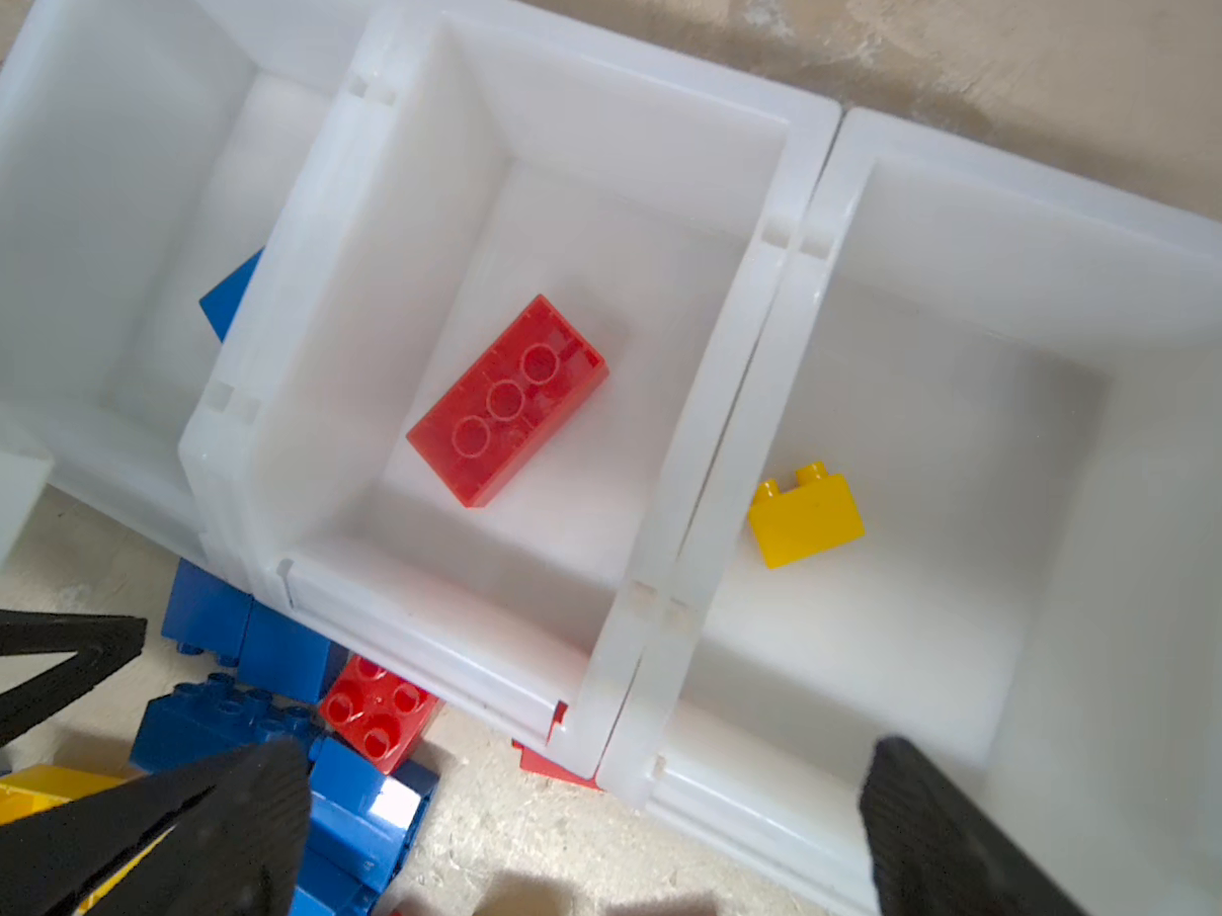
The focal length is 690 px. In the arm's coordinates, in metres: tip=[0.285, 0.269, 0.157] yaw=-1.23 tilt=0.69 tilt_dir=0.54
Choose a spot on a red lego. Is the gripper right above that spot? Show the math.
Red lego: pixel (508, 399)
Where the gripper would land: (625, 693)
Offset right in the picture ≈ -0.043 m
Offset up in the picture ≈ 0.077 m
Picture right, in the arm's axes = (cos(yaw), sin(yaw)) = (cos(-1.23), sin(-1.23)) = (0.334, -0.942)
Picture up, in the arm's axes = (-sin(yaw), cos(yaw)) = (0.942, 0.334)
Move = offset right × picture right + offset up × picture up = -0.043 × (0.334, -0.942) + 0.077 × (0.942, 0.334) = (0.058, 0.066) m
Goal = tip + move = (0.285, 0.269) + (0.058, 0.066) = (0.343, 0.335) m
Distance to move = √(0.058² + 0.066²) = 0.088 m
Lined up (within 0.02 m)? 0.088 ≥ 0.02, so no
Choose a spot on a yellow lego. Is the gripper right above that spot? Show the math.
Yellow lego: pixel (802, 515)
Where the gripper would land: (625, 693)
Offset right in the picture ≈ 0.051 m
Offset up in the picture ≈ 0.039 m
Picture right, in the arm's axes = (cos(yaw), sin(yaw)) = (cos(-1.23), sin(-1.23)) = (0.334, -0.942)
Picture up, in the arm's axes = (-sin(yaw), cos(yaw)) = (0.942, 0.334)
Move = offset right × picture right + offset up × picture up = 0.051 × (0.334, -0.942) + 0.039 × (0.942, 0.334) = (0.054, -0.035) m
Goal = tip + move = (0.285, 0.269) + (0.054, -0.035) = (0.339, 0.234) m
Distance to move = √(0.054² + (-0.035)²) = 0.064 m
Lined up (within 0.02 m)? 0.064 ≥ 0.02, so no
